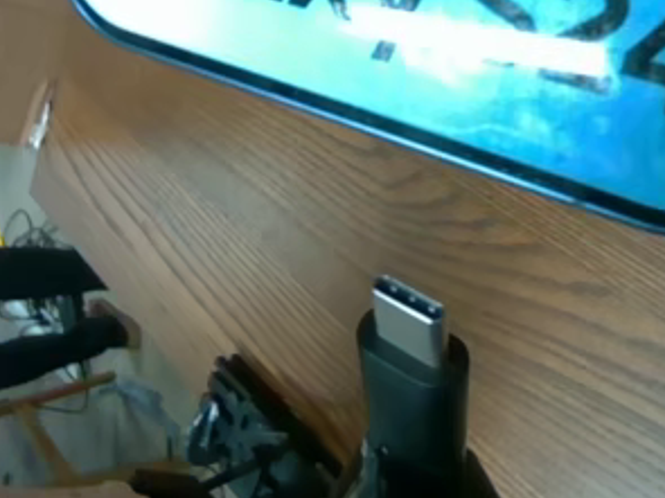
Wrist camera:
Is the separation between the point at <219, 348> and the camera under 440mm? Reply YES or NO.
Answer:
NO
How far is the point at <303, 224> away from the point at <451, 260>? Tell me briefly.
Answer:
About 135mm.
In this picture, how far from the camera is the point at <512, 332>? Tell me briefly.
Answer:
Around 405mm.
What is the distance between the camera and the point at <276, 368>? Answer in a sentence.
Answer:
The camera is 552mm from the point at <276, 368>.
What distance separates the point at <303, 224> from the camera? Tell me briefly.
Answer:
Approximately 532mm.
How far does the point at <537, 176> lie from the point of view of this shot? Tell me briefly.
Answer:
Somewhere near 52mm.
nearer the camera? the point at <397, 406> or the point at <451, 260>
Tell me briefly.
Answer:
Closer: the point at <397, 406>
